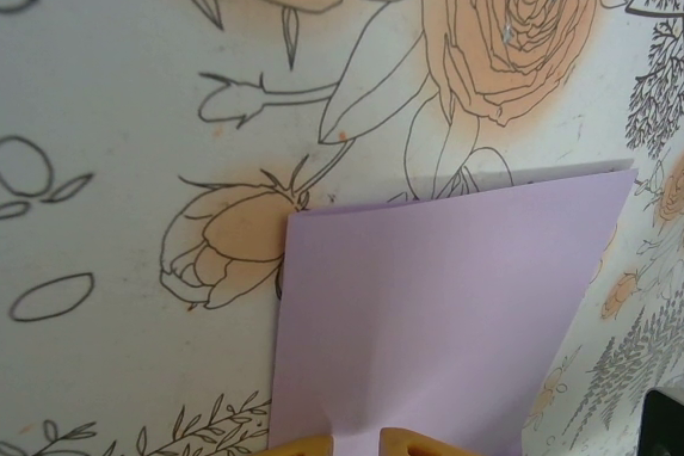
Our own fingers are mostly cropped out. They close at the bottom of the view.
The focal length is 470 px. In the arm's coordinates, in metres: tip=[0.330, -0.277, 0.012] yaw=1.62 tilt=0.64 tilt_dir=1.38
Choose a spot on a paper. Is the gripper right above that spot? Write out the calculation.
Paper: at (427, 313)
Going straight down, the gripper lands at: (346, 444)
Error right in the image ~ 0.019 m
Error up in the image ~ 0.024 m
Image right, in the arm's axes = (cos(yaw), sin(yaw)) = (cos(1.62), sin(1.62)) = (-0.049, 0.999)
Image up, in the arm's axes = (-sin(yaw), cos(yaw)) = (-0.999, -0.049)
Move = error right * image right + error up * image up = 0.019 * (-0.049, 0.999) + 0.024 * (-0.999, -0.049) = (-0.025, 0.018) m
Target = tip + move = (0.330, -0.277) + (-0.025, 0.018) = (0.305, -0.259) m
Length of the move = sqrt((-0.025)**2 + 0.018**2) = 0.031 m
Lined up (within 0.02 m)? 0.031 >= 0.02, so no
